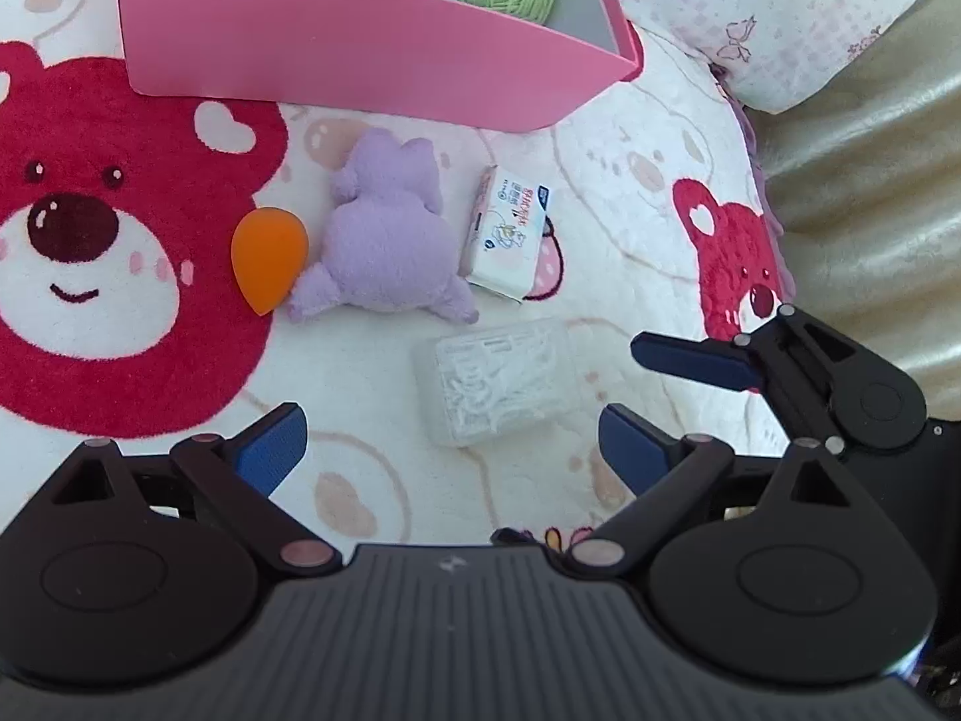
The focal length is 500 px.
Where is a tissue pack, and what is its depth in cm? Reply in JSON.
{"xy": [508, 230], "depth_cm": 30.6}
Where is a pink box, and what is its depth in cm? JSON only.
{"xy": [339, 57], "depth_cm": 23.6}
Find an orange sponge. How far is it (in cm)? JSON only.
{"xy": [266, 260], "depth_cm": 23.0}
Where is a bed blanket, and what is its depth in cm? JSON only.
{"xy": [112, 393], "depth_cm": 19.8}
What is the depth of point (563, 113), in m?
0.322
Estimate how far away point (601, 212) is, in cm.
36.9
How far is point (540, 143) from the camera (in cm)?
35.7
